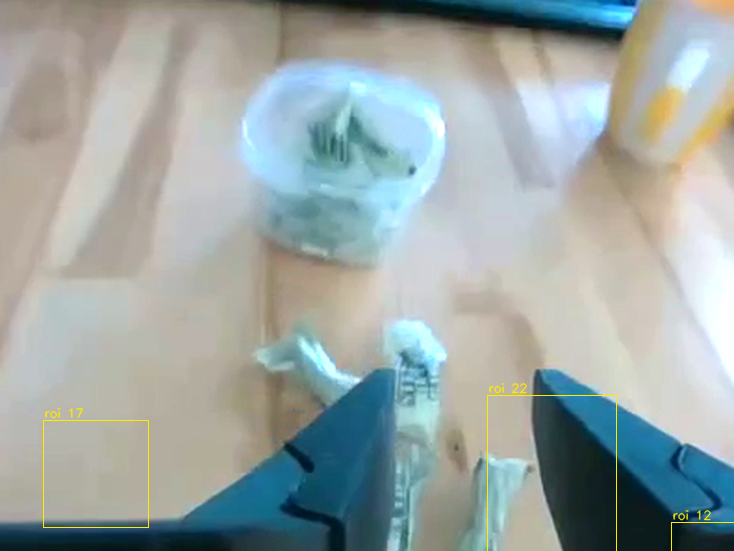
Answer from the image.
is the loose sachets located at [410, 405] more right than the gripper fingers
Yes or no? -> No
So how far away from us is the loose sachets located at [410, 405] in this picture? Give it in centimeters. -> 23.0
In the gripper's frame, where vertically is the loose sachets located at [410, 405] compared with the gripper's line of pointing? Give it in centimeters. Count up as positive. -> -6.3
